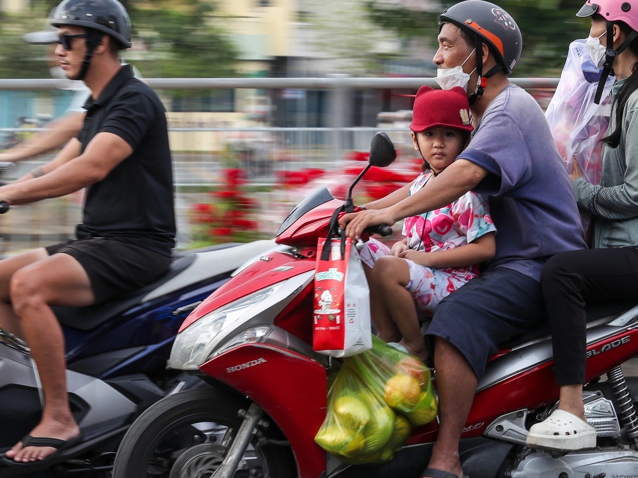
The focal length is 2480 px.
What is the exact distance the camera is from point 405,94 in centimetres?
1564

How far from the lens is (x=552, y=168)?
804cm

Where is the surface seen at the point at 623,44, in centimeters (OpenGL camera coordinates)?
(101, 65, -824)

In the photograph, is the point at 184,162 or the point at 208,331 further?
the point at 184,162

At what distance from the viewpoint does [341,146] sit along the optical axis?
1564 cm

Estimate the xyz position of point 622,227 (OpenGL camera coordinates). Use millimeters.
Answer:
(1010, 37, -8265)

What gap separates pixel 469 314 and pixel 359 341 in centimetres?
52

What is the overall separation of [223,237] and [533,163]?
7.03 m

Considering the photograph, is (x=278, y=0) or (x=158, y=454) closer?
(x=158, y=454)

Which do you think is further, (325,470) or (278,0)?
(278,0)

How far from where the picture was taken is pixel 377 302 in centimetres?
796

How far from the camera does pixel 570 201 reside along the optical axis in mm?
8153

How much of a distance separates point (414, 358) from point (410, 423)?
21cm

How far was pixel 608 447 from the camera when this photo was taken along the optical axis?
8132 mm

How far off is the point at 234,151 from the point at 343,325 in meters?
8.12

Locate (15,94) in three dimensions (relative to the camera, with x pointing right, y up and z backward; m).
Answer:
(-1.92, 0.91, -15.64)

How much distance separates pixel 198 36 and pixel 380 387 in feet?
90.8

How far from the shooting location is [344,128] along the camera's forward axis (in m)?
15.6

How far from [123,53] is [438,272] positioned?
23.2m

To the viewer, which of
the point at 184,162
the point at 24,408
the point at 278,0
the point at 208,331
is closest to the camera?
the point at 208,331

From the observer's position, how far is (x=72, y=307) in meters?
9.05

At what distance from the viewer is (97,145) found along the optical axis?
893 centimetres

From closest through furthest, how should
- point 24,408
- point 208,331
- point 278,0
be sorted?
point 208,331, point 24,408, point 278,0
